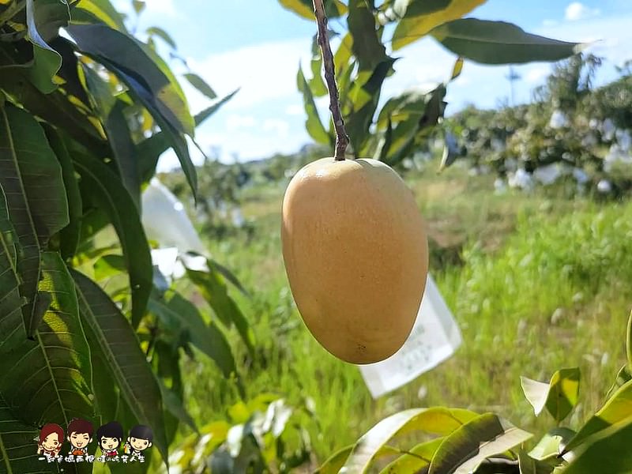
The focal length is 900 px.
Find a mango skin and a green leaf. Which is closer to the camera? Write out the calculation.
Mango skin: at (354, 256), depth ≈ 53.5 cm
Green leaf: at (122, 357), depth ≈ 68.0 cm
Depths: 53.5 < 68.0
Answer: mango skin
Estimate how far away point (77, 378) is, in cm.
57.1
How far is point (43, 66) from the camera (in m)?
0.539
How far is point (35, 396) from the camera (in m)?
0.568
